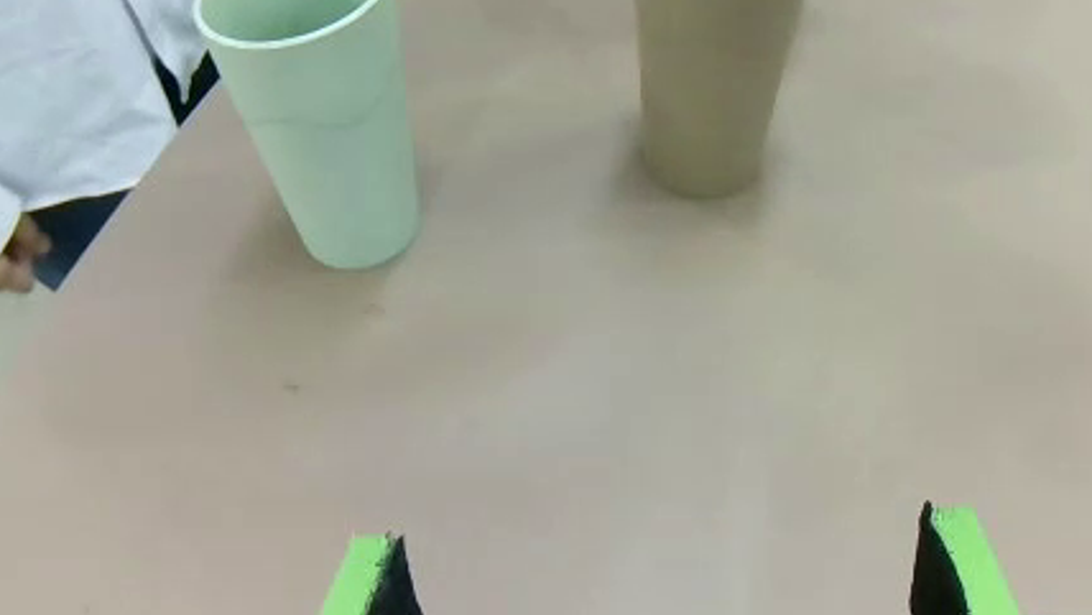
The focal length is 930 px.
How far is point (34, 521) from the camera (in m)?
0.40
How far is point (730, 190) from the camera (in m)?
0.51
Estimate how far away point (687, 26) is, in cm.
40.8
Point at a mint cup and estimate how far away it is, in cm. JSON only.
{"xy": [315, 95], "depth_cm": 37.8}
